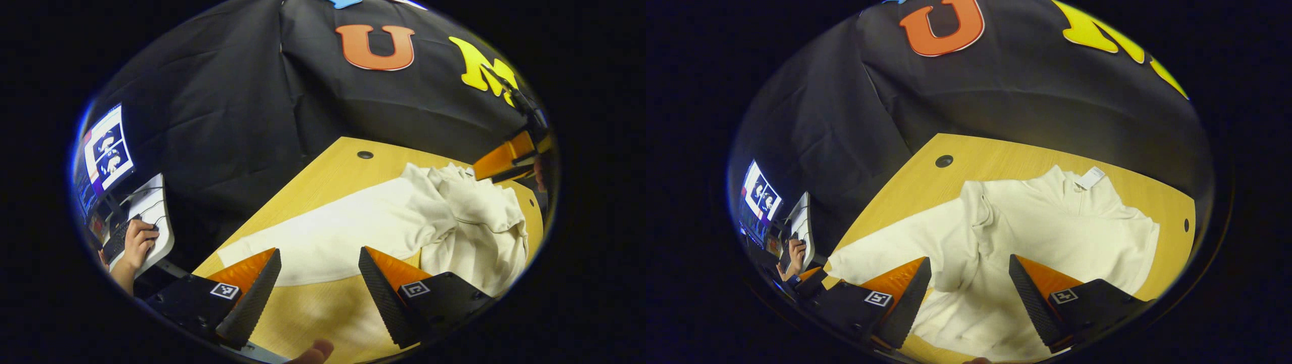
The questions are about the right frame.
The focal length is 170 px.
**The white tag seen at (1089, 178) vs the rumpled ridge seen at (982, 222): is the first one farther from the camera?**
yep

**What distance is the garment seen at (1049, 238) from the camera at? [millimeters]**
251

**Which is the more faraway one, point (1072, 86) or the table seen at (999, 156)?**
table seen at (999, 156)

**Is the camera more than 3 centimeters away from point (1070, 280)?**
yep

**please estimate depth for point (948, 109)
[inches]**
19.1

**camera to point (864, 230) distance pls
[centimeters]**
36.1

